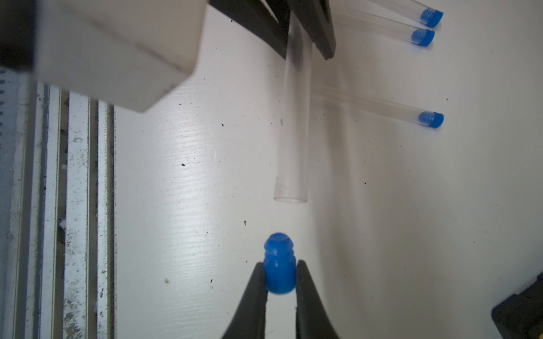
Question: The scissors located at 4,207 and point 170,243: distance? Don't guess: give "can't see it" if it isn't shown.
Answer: can't see it

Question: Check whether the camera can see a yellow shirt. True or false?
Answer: false

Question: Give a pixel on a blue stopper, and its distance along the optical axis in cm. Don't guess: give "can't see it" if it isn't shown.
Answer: 278,249, 8.9 cm

